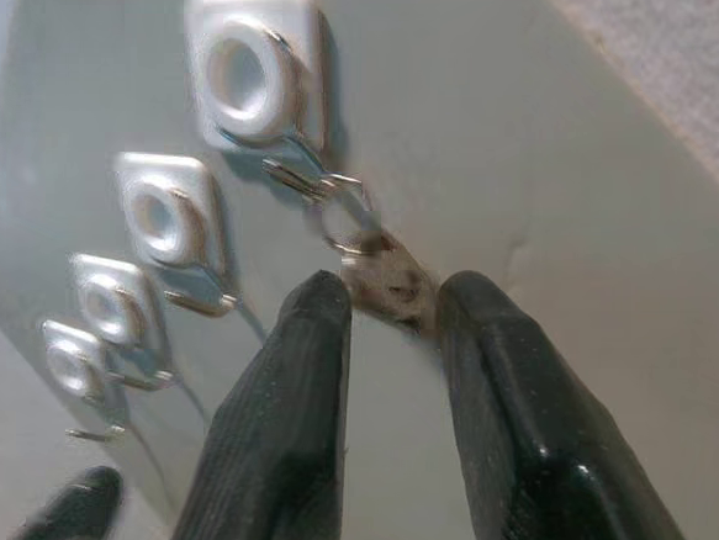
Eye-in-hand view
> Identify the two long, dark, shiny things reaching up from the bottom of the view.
They are the black fingers of the gripper.
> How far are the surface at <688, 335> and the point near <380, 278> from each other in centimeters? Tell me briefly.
About 7.4 cm.
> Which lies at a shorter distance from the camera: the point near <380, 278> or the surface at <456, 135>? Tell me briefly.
Should be the surface at <456, 135>.
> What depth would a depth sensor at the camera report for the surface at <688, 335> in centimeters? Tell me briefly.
The camera is 10.2 cm from the surface at <688, 335>.
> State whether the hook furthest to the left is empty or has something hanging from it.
Empty
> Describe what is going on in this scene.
Four hooks with pale square bases and metal wire are mounted in a row on a smooth, pale grey-green board. A black two-fingered gripper is around a small brownish item attached to a metal ring at the nearest hook. The other three hooks have nothing hanging from them.
